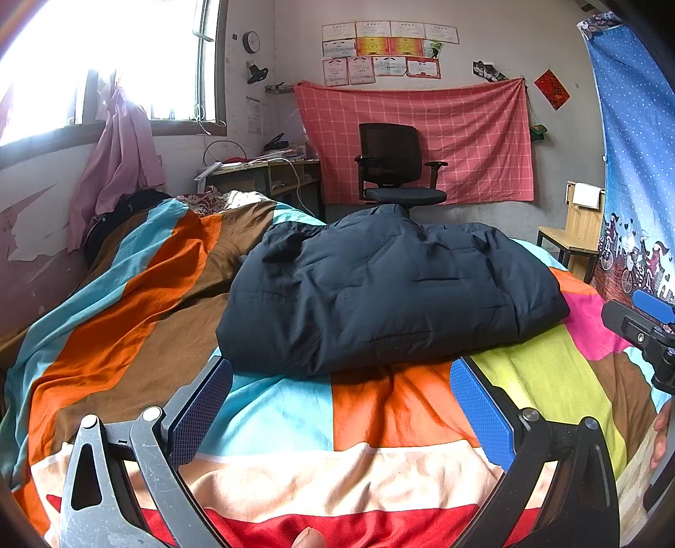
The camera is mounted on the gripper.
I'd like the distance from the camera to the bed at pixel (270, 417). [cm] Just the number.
25.0
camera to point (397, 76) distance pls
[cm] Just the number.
148.2
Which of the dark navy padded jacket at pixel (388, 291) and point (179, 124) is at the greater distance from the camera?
point (179, 124)
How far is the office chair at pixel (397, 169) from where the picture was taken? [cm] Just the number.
166.5
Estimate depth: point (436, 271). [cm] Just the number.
30.3
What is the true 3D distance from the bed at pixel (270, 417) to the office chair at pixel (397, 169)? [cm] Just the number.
177.2
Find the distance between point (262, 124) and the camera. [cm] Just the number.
154.5
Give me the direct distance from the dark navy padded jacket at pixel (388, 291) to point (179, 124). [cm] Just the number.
116.9
